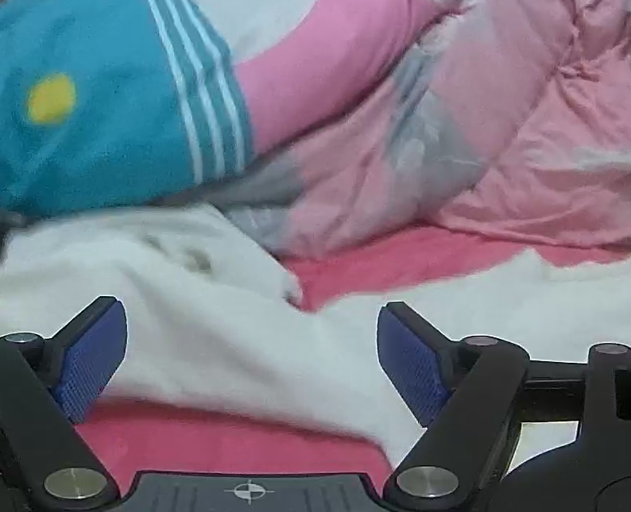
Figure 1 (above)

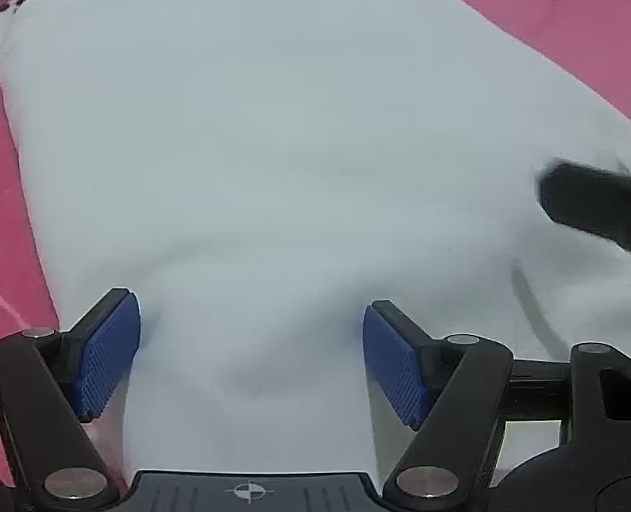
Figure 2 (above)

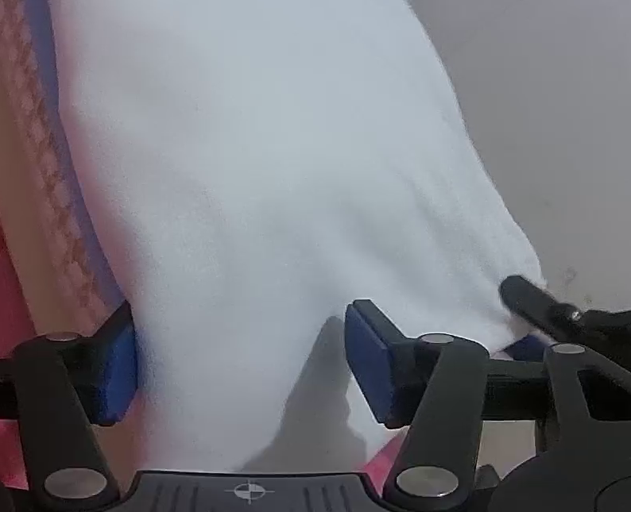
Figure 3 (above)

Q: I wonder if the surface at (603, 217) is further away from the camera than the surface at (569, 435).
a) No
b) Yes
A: b)
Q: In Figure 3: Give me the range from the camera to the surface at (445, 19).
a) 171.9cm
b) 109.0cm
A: b)
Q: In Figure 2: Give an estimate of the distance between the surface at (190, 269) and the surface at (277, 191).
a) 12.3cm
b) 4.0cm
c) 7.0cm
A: b)
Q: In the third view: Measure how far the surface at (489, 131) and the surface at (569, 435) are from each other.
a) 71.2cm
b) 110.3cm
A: b)
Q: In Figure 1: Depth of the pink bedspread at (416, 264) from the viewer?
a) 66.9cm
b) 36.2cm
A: a)
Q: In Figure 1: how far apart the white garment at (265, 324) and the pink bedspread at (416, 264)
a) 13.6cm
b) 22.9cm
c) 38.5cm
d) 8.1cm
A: b)
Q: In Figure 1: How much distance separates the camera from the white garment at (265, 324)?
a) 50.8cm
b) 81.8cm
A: a)
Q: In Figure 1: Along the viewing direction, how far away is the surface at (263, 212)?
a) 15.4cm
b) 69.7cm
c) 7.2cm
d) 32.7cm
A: b)
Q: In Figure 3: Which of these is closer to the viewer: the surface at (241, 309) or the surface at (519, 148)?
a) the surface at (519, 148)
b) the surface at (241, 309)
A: b)
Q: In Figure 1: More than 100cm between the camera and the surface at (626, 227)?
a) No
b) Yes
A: a)
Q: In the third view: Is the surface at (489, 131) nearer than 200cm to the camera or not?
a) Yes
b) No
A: a)
